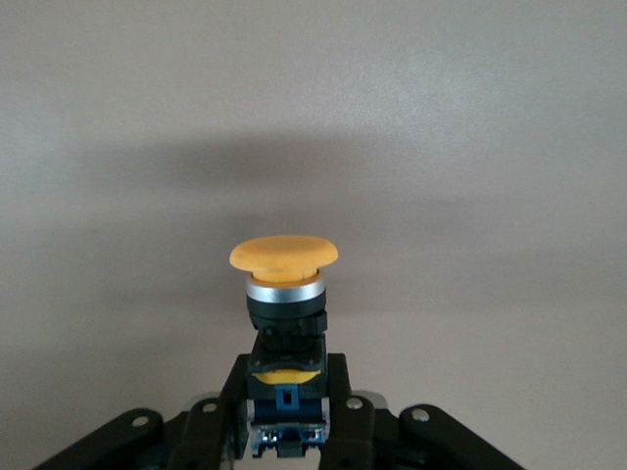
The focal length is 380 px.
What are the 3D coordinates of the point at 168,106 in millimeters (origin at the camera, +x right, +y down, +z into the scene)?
(-89, -79, 229)

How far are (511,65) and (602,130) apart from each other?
0.07 m

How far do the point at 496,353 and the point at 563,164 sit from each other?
13.3 centimetres

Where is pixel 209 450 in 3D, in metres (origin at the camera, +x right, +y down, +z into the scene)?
(-0.025, 0.051, 0.089)

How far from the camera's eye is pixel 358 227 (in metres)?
0.24

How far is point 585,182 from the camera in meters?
0.23

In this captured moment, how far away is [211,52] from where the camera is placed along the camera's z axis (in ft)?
0.72

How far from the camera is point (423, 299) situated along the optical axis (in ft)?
0.83

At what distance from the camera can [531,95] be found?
0.22 meters

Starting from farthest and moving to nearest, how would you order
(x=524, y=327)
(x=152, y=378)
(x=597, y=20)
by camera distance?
(x=152, y=378)
(x=524, y=327)
(x=597, y=20)

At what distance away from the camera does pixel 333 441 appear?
0.09 m

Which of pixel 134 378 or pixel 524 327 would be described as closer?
pixel 524 327

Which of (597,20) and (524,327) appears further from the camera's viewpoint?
(524,327)

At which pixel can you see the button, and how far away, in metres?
(284, 284), 0.129 metres

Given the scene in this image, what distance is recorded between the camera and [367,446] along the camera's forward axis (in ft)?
0.30

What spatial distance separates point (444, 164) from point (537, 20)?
3.56 inches

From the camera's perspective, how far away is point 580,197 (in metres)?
0.23

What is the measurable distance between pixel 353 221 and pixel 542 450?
22.8cm
